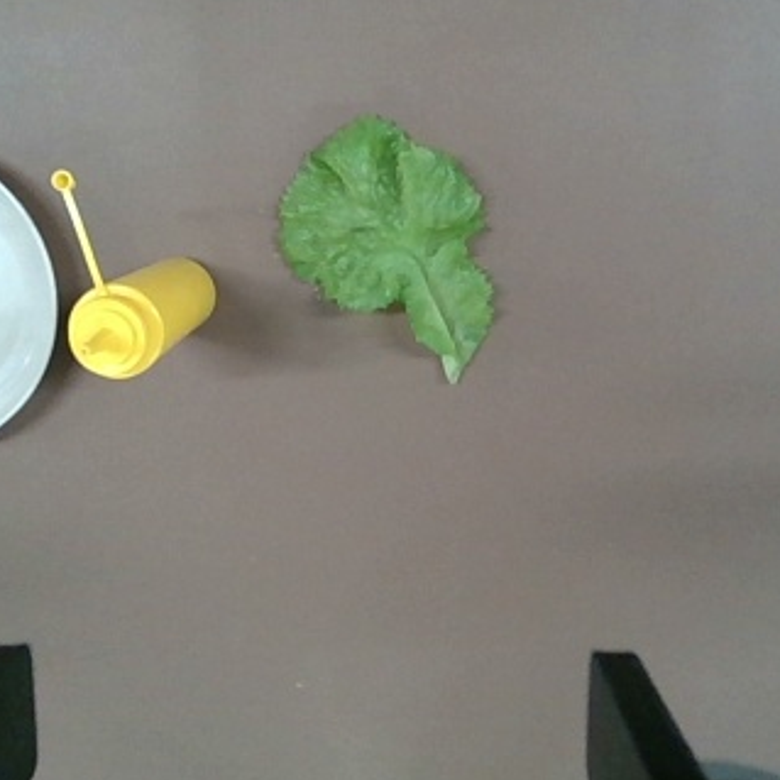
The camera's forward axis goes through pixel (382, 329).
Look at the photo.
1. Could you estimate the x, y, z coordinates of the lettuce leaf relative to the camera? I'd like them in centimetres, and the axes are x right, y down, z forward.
-0.2, -7.0, 57.8
